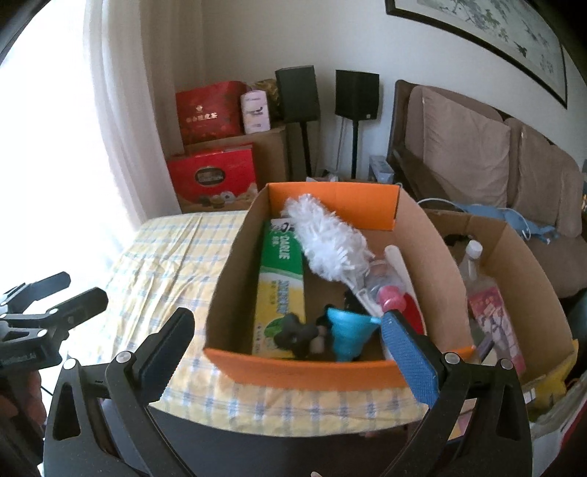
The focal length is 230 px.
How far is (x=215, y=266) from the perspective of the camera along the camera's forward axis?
14.43 inches

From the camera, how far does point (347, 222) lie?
0.399 m

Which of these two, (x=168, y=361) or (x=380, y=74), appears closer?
(x=168, y=361)

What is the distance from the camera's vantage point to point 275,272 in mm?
283

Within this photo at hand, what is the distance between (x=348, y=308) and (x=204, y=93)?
0.770 m

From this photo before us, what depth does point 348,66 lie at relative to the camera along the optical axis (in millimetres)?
777

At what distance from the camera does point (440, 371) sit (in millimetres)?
53

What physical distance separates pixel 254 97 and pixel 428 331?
82.0cm

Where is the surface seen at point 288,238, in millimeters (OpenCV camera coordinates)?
(2, -8, 331)

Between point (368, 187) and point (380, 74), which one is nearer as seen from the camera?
point (368, 187)

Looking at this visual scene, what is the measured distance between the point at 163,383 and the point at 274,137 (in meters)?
0.789

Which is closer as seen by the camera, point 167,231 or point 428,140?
point 167,231

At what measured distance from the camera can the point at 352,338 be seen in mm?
201

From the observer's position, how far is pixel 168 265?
1.232 feet

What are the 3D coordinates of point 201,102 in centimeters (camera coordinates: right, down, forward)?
(-29.4, -48.4, 62.6)

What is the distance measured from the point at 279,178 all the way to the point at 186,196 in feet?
1.172

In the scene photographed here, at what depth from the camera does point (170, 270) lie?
36.5 centimetres
